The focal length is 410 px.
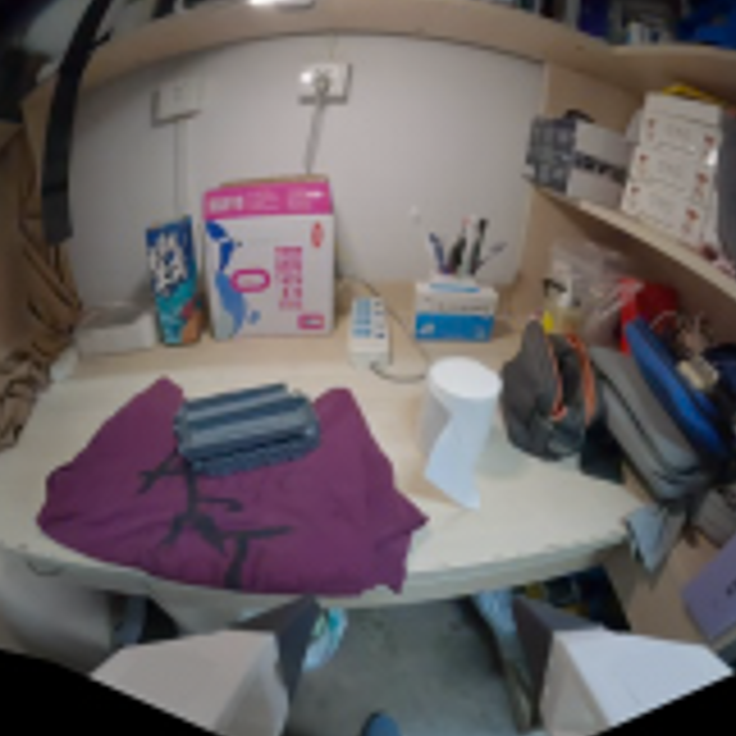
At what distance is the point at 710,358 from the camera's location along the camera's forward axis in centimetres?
41.0

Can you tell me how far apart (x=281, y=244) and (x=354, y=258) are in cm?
23.6

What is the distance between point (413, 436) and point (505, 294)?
0.50 meters

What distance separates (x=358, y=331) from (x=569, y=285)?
39.3 cm

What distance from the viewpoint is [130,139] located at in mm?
624

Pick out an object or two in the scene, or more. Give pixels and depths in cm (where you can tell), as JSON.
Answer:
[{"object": "small blue-and-white carton", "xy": [176, 276], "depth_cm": 63.1}, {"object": "desk", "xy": [514, 528], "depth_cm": 38.8}, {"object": "pink box", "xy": [272, 253], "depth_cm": 63.7}, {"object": "pen holder", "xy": [454, 299], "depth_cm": 69.0}, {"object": "tank model", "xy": [244, 427]}, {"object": "maroon garment", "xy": [240, 505], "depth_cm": 39.5}]

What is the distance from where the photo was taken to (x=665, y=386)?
37.4cm

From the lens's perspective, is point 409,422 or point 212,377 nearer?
point 409,422

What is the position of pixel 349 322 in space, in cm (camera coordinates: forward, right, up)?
(77.6, -3.6, 9.0)

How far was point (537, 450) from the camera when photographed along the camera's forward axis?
1.547 ft

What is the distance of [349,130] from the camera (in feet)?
2.24

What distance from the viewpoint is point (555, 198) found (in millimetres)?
708

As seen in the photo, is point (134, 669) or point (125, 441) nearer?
point (134, 669)

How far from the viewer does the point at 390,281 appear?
86.0 centimetres

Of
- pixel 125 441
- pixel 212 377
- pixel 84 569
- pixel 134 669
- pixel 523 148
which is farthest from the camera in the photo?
pixel 523 148

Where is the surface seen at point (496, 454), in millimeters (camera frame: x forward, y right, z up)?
(485, 164, -110)

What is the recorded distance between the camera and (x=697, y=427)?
34.1 centimetres

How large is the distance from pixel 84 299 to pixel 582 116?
1.14 meters
